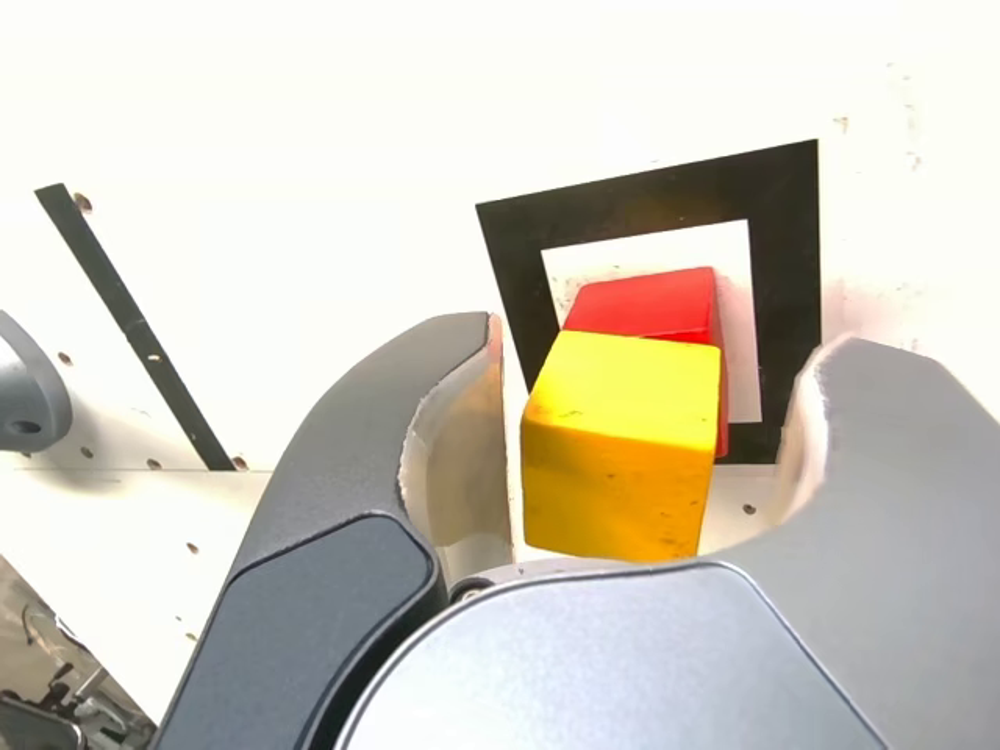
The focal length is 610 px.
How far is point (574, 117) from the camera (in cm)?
17.1
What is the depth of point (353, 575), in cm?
6.7
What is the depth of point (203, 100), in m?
0.204
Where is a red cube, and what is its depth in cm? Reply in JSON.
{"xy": [649, 302], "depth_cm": 17.3}
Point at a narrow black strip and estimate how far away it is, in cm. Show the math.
Pixel: (133, 328)
Edge pixels: (47, 185), (224, 469)
Size in the image = √((224 − 47)² + (469 − 185)²) = 335 px
Physical size ≈ 14.9 cm
Depth = focal length × physical size ÷ size in the image = 610 × 14.9 ÷ 335 = 27.1 cm
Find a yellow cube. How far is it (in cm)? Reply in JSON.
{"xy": [622, 444], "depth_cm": 12.5}
